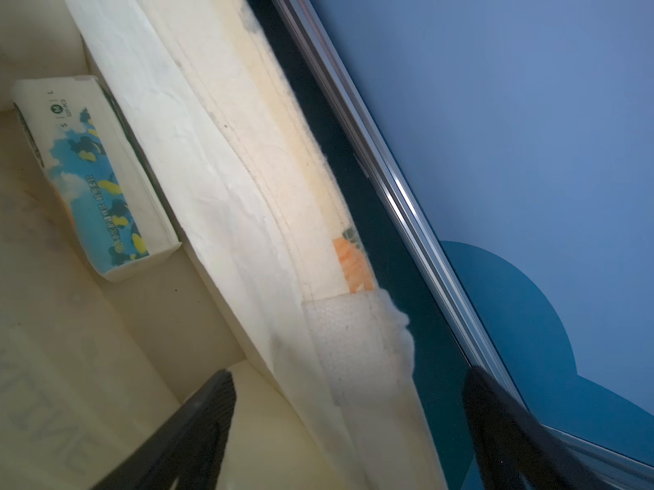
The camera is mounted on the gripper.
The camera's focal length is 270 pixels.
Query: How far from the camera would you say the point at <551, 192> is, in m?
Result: Roughly 0.276 m.
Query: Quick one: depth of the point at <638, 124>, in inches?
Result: Roughly 8.0 in.
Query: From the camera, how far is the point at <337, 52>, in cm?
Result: About 39.3 cm from the camera.
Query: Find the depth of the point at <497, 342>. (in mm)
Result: Estimated at 438 mm.
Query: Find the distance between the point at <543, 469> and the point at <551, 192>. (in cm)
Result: Around 30.0 cm, point to point.
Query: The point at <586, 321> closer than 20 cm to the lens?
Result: No.
